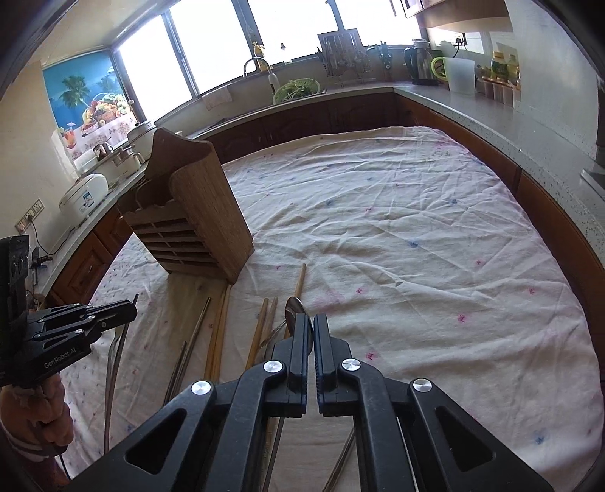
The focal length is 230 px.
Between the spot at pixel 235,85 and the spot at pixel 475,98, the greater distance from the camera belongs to the spot at pixel 235,85.
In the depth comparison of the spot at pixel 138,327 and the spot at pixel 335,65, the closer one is the spot at pixel 138,327.
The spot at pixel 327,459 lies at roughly eleven centimetres from the camera.
